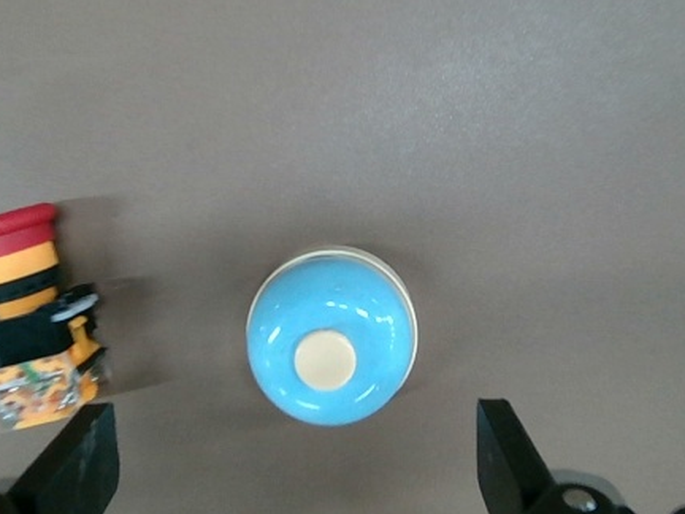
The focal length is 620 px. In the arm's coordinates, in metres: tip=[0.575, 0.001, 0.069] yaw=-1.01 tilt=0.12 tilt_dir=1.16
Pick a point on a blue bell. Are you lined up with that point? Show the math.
Blue bell: at (333, 337)
Spot straight below the gripper: (309, 373)
Gap right in the picture ≈ 0.008 m
Gap up in the picture ≈ 0.011 m
Picture right, in the arm's axes = (cos(yaw), sin(yaw)) = (cos(-1.01), sin(-1.01)) = (0.532, -0.847)
Picture up, in the arm's axes = (-sin(yaw), cos(yaw)) = (0.847, 0.532)
Move = gap right * picture right + gap up * picture up = 0.008 * (0.532, -0.847) + 0.011 * (0.847, 0.532) = (0.014, -0.001) m
Goal = tip + move = (0.575, 0.001) + (0.014, -0.001) = (0.589, 0.000) m
Distance to move = sqrt(0.014^2 + (-0.001)^2) = 0.014 m
Lined up (within 0.02 m)? 0.014 < 0.02, so yes
